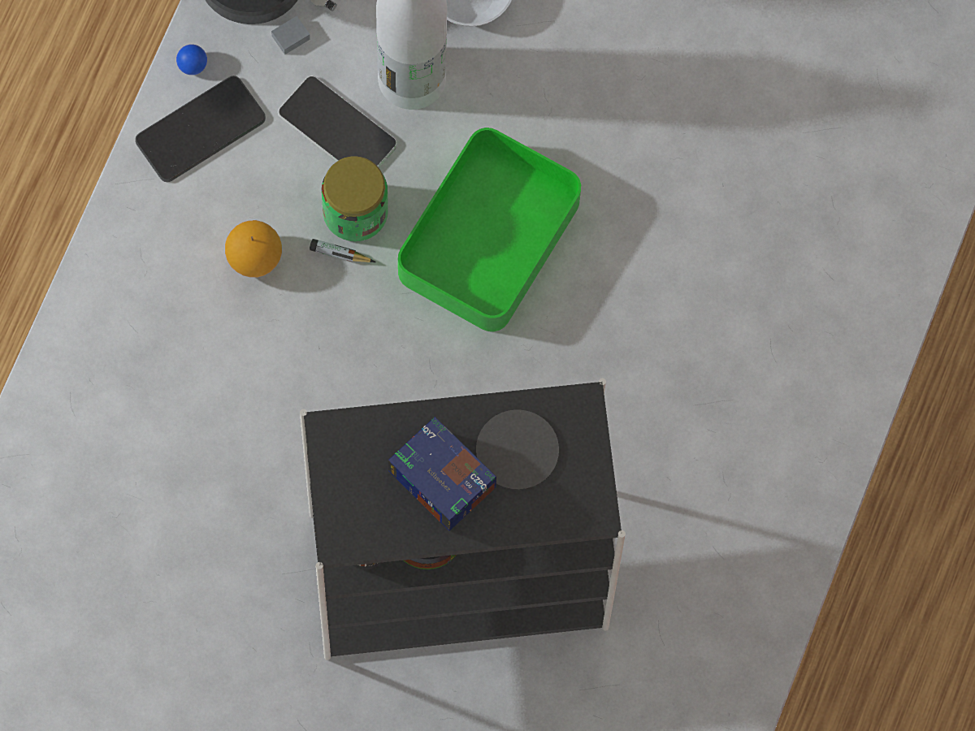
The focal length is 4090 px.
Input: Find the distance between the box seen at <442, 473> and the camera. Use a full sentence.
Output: By my estimate, the box seen at <442, 473> is 15.1 feet from the camera.
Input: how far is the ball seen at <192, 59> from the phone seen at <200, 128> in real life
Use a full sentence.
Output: The Euclidean distance from the phone seen at <200, 128> to the ball seen at <192, 59> measures 0.3 feet.
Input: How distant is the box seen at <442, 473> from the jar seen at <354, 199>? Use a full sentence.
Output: The actual distance between the jar seen at <354, 199> and the box seen at <442, 473> is close to 2.0 feet.
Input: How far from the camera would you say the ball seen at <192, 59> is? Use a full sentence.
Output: Relative to the camera, the ball seen at <192, 59> sits at a depth of 17.2 feet.
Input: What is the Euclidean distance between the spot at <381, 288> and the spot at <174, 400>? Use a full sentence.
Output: The segment joining the spot at <381, 288> and the spot at <174, 400> has a length of 1.0 feet.
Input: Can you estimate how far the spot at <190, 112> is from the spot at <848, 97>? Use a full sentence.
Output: The distance separating the spot at <848, 97> and the spot at <190, 112> is roughly 2.8 feet.
